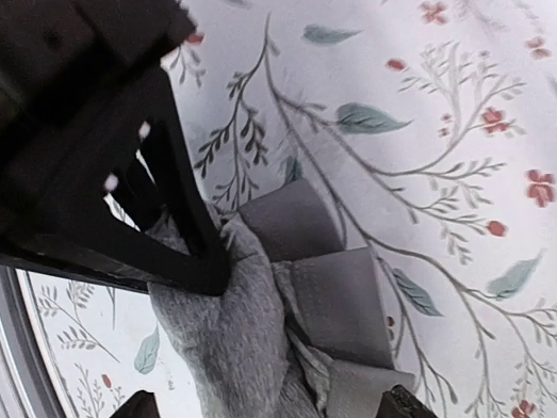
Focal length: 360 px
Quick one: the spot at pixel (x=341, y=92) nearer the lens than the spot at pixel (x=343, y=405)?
no
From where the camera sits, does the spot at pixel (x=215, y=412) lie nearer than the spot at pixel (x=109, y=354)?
yes
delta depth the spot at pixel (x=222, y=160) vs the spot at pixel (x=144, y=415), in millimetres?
about 81 mm
